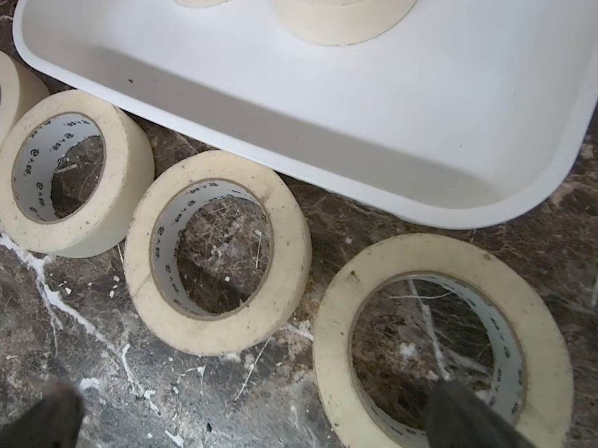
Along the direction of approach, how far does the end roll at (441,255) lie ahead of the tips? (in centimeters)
9.3 centimeters
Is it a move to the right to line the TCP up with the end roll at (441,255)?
yes
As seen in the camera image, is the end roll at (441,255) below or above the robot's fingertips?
above
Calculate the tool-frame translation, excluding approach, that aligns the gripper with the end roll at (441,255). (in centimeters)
right by 9.4 centimeters, then down by 2.2 centimeters
